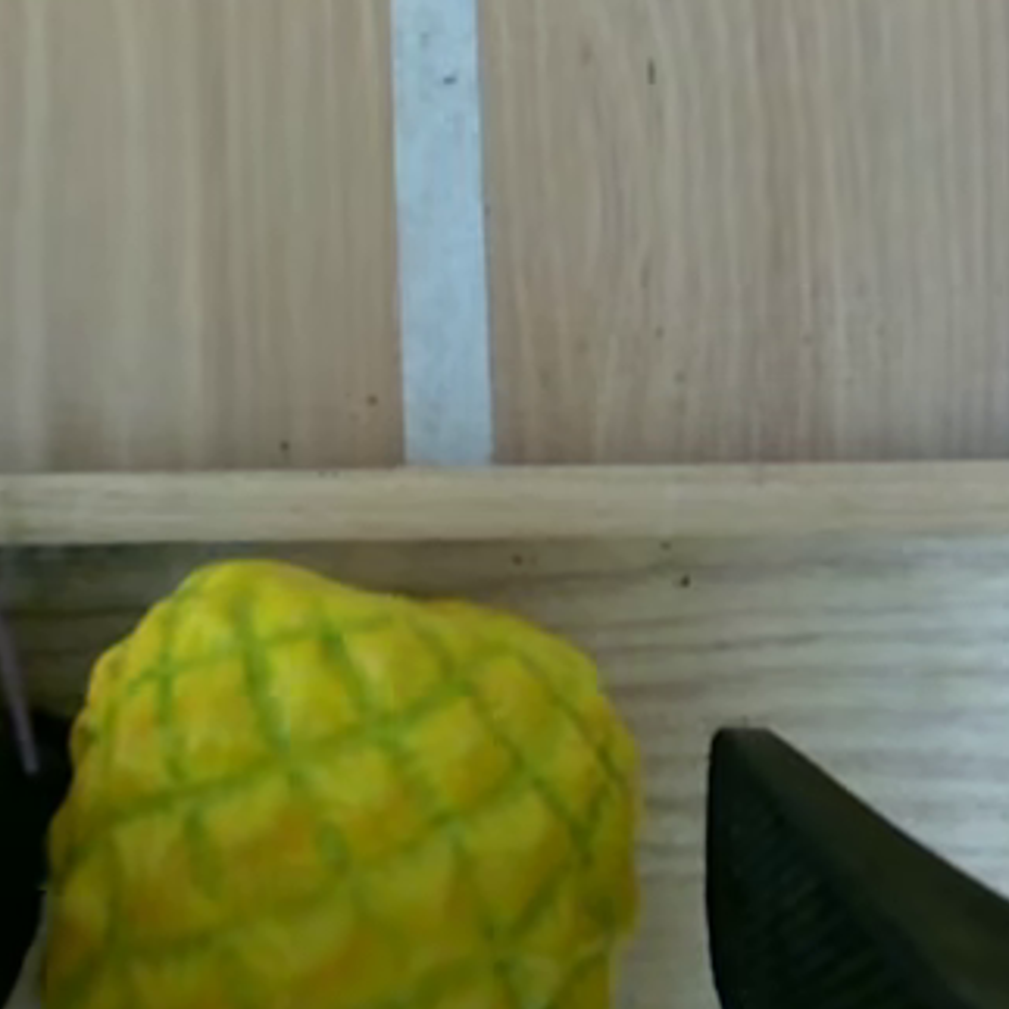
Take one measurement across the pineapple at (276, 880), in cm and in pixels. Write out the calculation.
True size ≈ 5.3 cm
Opposite edges: (52, 870), (636, 897)
Apparent size = sqrt((636 - 52)^2 + (897 - 870)^2) = 585 px
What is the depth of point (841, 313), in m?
0.164
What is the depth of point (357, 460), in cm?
16.5
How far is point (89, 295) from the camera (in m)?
0.167
